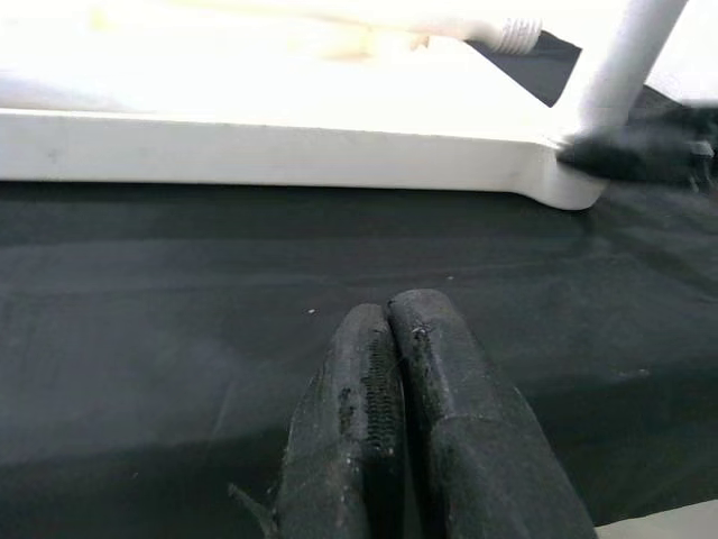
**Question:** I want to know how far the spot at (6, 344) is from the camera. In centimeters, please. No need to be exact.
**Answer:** approx. 16 cm

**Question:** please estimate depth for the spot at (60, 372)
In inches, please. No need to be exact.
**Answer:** approx. 6 in

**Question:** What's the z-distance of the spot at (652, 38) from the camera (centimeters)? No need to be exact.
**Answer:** approx. 24 cm

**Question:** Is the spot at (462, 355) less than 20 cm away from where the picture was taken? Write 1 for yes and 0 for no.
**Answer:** 1

